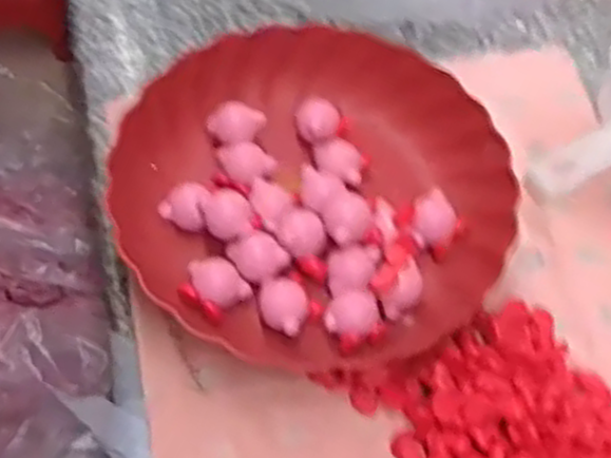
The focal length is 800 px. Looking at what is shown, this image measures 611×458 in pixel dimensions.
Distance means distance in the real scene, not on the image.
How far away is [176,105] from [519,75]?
0.316 m

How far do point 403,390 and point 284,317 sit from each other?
80mm

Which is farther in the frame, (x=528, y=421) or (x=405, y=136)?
(x=405, y=136)

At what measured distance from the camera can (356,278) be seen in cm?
48.5

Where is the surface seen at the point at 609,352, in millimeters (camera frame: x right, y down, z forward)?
(181, 75, 501)

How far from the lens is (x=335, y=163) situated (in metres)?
0.526

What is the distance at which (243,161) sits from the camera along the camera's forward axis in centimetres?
52.1

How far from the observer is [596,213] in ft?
1.774

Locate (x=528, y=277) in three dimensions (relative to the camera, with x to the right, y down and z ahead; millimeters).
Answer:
(137, 30, 515)

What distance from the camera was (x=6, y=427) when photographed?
94.5 centimetres

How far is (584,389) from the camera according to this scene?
18.51 inches

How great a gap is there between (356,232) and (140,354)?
147 mm

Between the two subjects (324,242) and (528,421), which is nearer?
(528,421)

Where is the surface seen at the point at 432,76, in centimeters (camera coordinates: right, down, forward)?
(8.2, -10.0, 54.4)

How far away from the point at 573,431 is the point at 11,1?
4.437 feet

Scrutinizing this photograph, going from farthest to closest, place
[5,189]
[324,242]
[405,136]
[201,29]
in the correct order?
[5,189]
[201,29]
[405,136]
[324,242]

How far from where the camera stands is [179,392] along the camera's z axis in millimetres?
459

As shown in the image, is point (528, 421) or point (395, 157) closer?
point (528, 421)

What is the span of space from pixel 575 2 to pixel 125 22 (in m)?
0.358

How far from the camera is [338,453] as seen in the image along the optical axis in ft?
1.504

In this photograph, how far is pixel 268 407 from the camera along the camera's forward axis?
46.1 cm

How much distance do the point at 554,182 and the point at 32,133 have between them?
2.832 ft

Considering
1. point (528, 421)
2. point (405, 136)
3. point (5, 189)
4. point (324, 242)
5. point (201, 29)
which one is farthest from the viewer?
point (5, 189)
